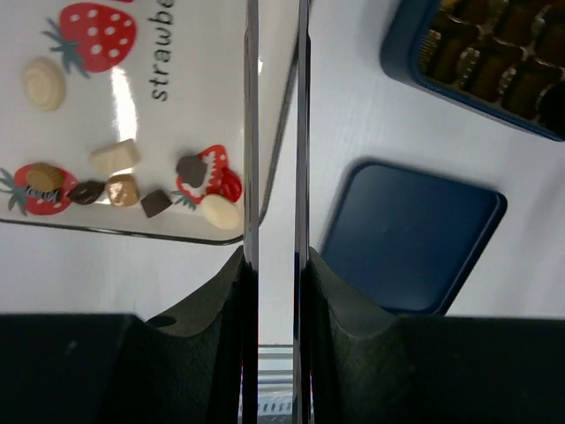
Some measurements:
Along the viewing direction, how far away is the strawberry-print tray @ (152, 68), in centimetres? 26.9 cm.
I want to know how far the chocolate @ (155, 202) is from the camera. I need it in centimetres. 30.6 cm.
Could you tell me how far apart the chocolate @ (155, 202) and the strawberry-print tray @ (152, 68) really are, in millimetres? 110 mm.
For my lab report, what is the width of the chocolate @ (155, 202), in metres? 0.024 m.
